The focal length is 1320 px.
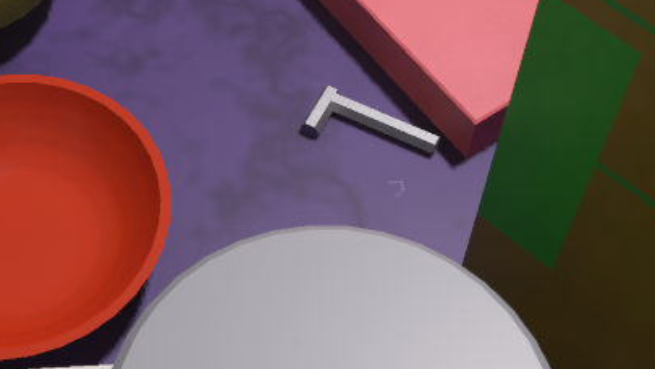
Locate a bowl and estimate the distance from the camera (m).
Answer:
[5,217], 0.393 m

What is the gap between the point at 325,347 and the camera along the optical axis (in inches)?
8.85

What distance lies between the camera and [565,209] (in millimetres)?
290

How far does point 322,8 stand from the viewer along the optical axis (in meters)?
0.446

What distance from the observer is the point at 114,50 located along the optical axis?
43.3cm

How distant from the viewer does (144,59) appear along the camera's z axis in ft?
1.416

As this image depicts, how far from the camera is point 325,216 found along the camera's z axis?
404 millimetres

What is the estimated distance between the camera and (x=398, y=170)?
16.30 inches

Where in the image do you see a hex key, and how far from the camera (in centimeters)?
(367, 118), 41.8 centimeters
